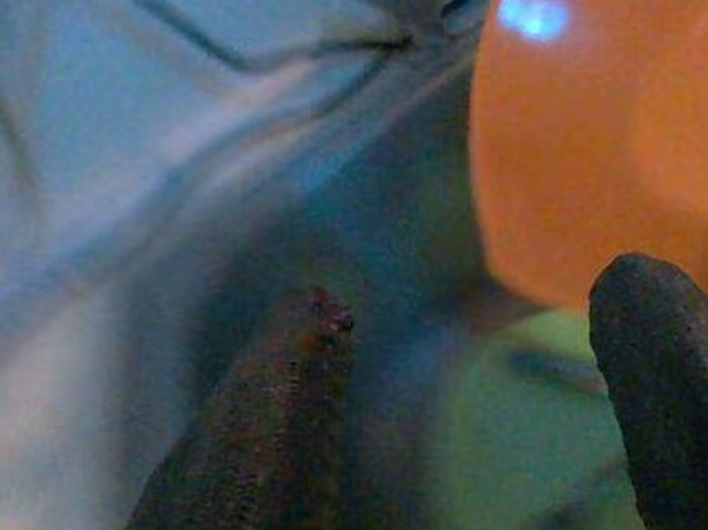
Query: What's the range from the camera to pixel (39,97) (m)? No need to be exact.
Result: About 0.44 m
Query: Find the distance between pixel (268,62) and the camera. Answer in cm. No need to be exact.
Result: About 48 cm
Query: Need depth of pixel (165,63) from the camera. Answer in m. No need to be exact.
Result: About 0.46 m
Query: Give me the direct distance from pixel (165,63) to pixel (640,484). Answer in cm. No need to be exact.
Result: About 44 cm
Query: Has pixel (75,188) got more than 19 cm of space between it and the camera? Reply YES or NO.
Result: YES
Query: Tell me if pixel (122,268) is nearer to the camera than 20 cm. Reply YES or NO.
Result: NO
